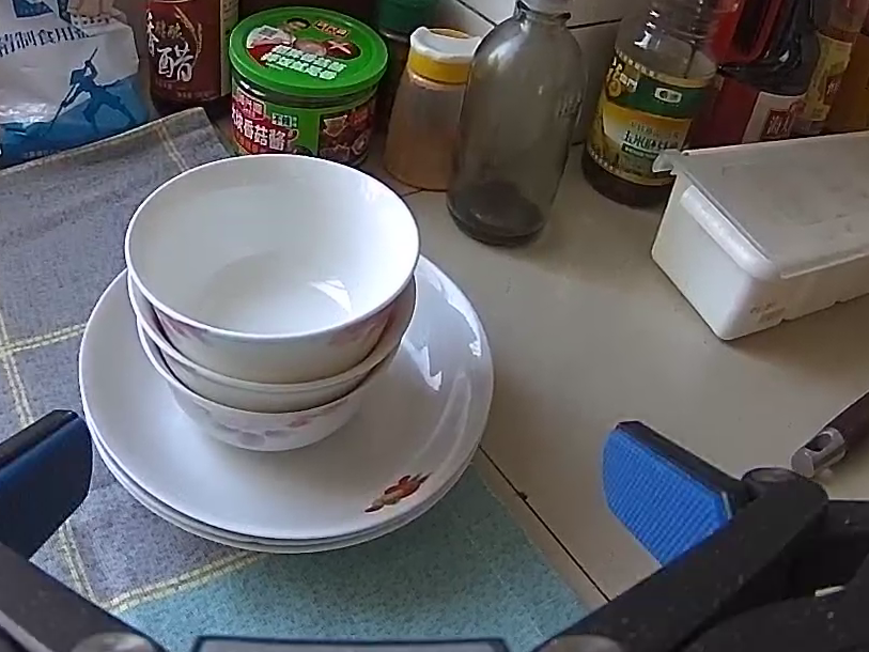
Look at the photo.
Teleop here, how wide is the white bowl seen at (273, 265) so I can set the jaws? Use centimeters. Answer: About 10.6 cm
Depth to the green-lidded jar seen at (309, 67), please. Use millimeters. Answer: About 489 mm
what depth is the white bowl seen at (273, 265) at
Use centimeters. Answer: About 32.9 cm
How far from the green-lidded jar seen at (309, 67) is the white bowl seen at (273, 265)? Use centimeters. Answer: About 19.9 cm
